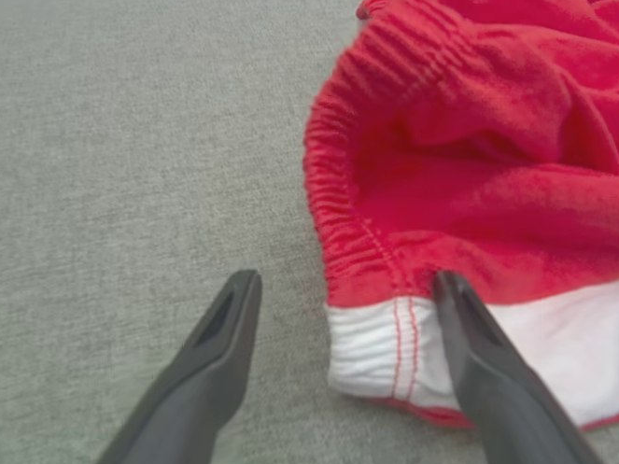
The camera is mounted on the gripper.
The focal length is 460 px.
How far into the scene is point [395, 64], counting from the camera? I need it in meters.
0.102 m
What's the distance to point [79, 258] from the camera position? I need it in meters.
0.150 m
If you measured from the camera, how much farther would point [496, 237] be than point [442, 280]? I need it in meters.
0.029 m
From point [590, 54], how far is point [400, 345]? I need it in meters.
0.129 m
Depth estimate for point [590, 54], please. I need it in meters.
0.154 m
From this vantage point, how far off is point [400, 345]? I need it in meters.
0.101 m
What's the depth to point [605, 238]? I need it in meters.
0.120 m
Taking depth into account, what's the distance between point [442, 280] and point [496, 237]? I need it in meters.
0.039 m
